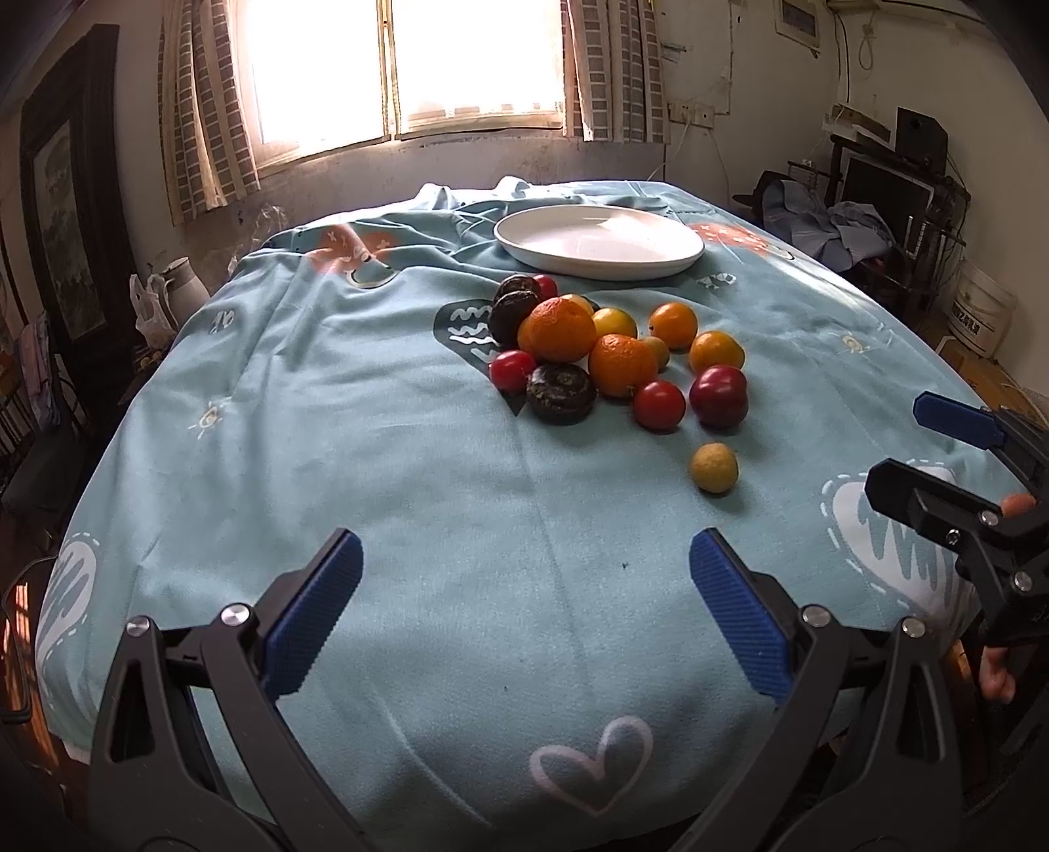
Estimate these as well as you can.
The big mandarin at [621, 365] has a depth from the camera of 23.9 cm.
The white plate at [588, 240] has a depth from the camera of 49.3 cm.
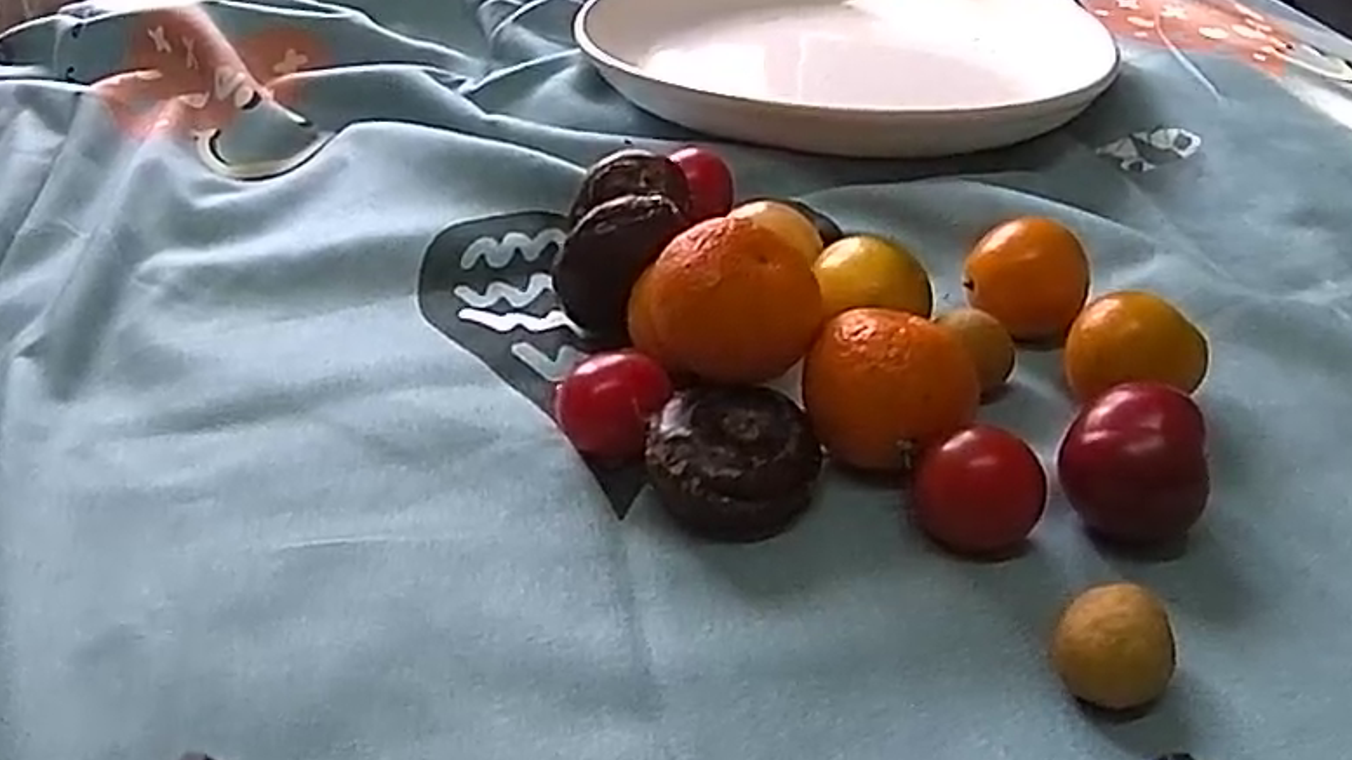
The white plate at [888, 54] has a depth from the camera of 51.3 cm.
The small yellow fruit at [1111, 644] has a depth from the camera of 20.6 cm.
